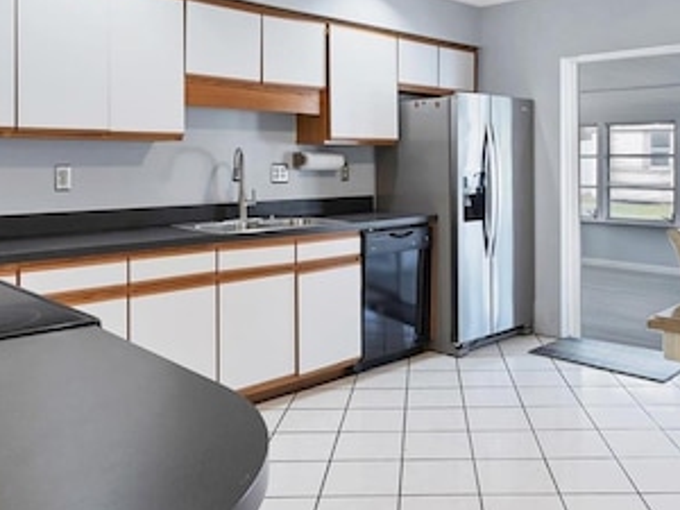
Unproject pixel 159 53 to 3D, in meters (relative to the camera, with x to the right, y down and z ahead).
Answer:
(-0.87, -1.00, 3.40)

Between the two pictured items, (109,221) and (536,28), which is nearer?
(109,221)

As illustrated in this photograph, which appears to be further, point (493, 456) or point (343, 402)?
point (343, 402)

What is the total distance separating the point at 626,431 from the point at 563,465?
19.2 inches

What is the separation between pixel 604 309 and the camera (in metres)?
5.67

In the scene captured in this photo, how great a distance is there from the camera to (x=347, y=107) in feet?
13.6

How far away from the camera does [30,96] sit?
121 inches

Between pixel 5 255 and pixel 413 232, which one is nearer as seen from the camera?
pixel 5 255

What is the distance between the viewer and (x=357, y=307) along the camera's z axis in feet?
13.0

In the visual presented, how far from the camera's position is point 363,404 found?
11.7 feet

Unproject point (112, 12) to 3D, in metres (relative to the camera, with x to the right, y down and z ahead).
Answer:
(-1.05, -1.14, 3.25)

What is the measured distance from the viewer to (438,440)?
3079 millimetres

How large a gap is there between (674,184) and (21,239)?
637 centimetres

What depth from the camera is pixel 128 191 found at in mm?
3626

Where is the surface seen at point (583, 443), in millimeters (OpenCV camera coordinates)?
(1064, 806, 2974)

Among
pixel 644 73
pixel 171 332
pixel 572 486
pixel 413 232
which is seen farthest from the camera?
pixel 644 73

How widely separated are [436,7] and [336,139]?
131 centimetres

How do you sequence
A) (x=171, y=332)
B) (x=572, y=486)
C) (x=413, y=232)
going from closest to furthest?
(x=572, y=486) → (x=171, y=332) → (x=413, y=232)

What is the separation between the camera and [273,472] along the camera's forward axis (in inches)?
114

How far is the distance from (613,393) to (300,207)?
6.88 ft

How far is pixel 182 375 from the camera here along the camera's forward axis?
115cm

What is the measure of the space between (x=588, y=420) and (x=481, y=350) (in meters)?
1.27

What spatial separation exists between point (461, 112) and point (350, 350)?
1.57 meters
